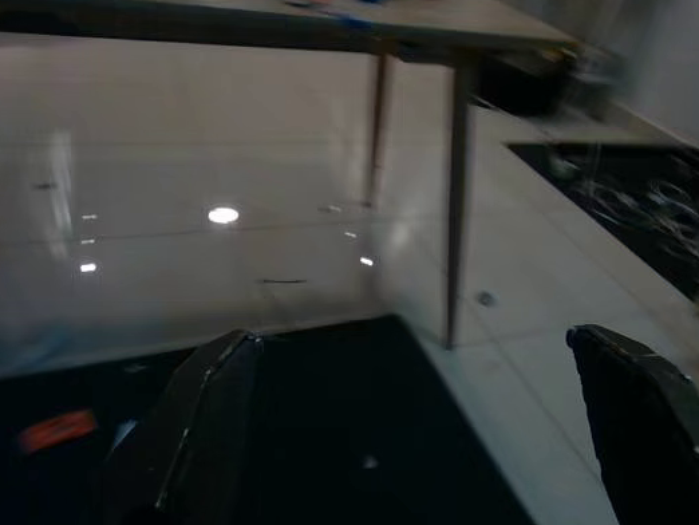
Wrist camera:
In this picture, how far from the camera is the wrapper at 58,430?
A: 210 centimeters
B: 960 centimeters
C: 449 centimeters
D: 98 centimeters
D
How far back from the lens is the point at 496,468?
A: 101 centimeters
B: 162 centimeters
A
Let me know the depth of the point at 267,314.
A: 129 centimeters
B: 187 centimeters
A
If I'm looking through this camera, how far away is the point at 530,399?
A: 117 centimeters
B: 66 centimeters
A
